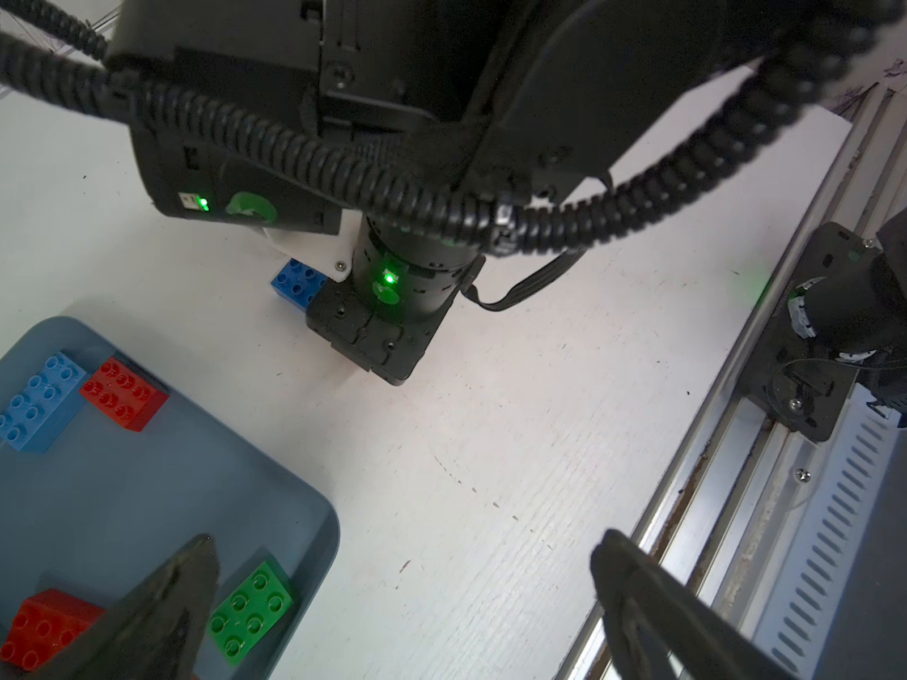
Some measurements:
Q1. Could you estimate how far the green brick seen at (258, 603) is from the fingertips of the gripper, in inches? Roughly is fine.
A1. It's 8 inches.

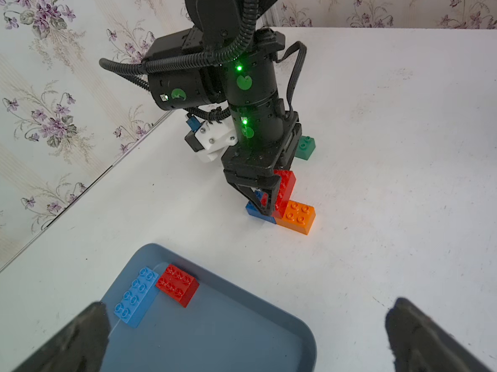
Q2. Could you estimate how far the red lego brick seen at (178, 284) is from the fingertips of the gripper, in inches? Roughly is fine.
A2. It's 12 inches.

